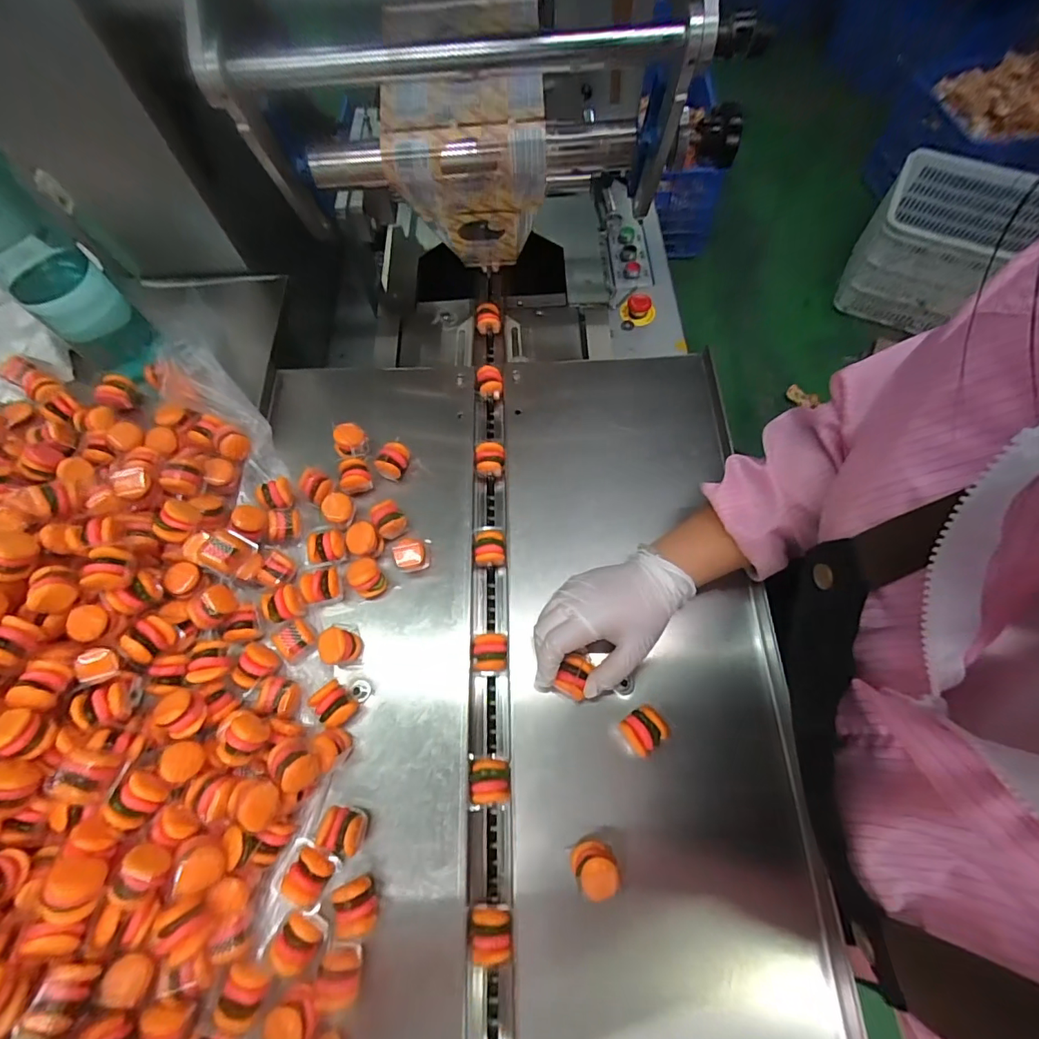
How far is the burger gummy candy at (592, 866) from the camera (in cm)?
36.4
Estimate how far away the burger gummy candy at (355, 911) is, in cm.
36.0
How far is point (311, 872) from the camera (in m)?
0.36
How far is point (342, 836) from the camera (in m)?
0.36
